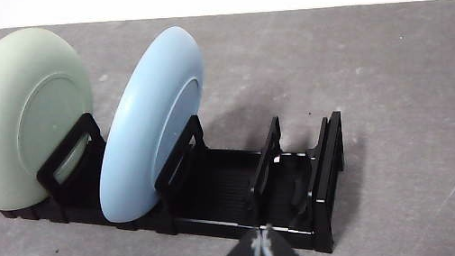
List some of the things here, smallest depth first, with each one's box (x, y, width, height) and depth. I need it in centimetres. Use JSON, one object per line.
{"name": "light blue plate", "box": [100, 27, 103, 196], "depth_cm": 33.3}
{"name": "black dish rack", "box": [1, 112, 342, 140], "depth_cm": 46.7}

